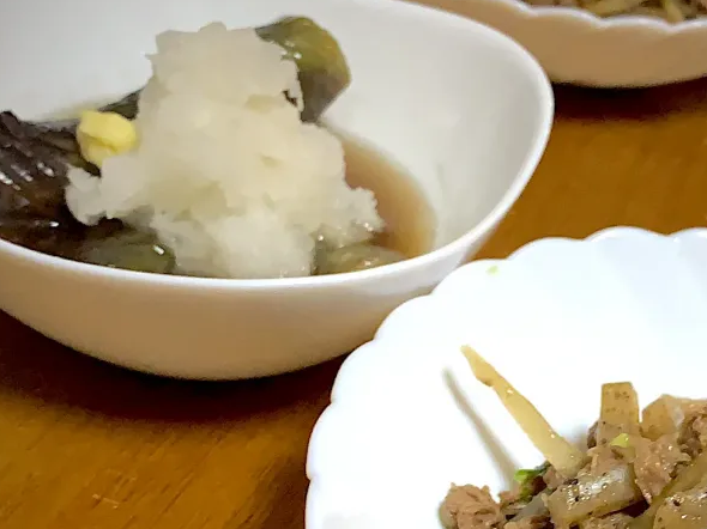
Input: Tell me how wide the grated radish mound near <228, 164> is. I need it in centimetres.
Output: 6.1 cm
